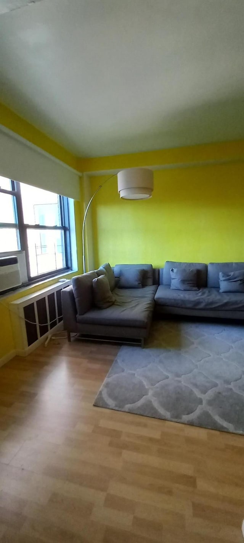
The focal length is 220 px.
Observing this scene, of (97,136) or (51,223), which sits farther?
(51,223)

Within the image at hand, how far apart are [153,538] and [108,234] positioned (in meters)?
3.63

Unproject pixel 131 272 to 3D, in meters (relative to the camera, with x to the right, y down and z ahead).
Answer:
(0.16, 0.02, 3.70)

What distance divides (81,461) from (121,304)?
1727 mm

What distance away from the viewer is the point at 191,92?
2.09 meters

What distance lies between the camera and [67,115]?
241cm

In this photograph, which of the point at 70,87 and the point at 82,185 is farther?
the point at 82,185

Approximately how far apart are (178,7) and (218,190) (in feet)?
8.55

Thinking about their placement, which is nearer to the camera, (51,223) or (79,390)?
(79,390)

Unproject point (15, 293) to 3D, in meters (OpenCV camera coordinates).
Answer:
(-1.19, 0.24, 2.50)

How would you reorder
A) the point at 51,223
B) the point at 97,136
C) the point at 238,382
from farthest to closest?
the point at 51,223
the point at 97,136
the point at 238,382

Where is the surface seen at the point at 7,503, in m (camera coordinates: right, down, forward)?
(-0.58, 1.18, 1.13)

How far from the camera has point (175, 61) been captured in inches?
67.1

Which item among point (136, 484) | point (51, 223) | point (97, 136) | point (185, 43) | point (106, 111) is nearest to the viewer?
point (136, 484)

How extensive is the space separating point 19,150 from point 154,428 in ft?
9.42

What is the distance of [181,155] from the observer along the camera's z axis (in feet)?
11.1

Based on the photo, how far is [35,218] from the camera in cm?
303

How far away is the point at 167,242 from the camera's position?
3.87m

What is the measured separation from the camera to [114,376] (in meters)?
2.08

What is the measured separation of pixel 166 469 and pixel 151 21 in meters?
2.67

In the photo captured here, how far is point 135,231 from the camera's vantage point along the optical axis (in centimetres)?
395

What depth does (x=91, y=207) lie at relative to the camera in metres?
4.09

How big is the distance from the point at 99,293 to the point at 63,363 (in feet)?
2.86
